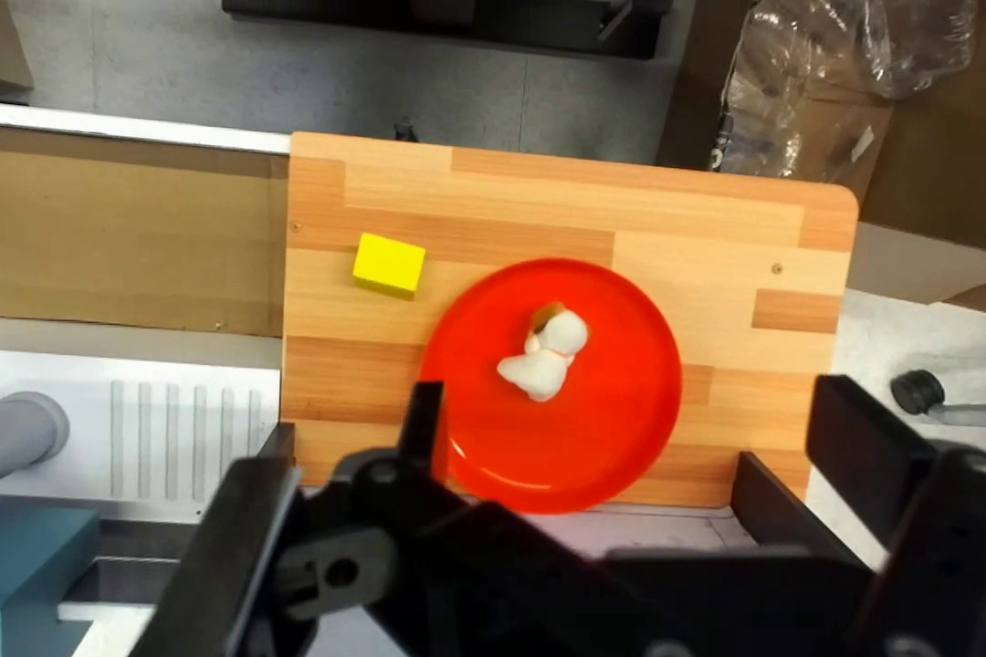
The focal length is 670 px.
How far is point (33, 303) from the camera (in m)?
0.532
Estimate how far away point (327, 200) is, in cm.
45.5
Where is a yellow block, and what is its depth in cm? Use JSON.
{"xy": [390, 262], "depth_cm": 42.7}
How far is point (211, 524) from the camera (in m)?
0.098
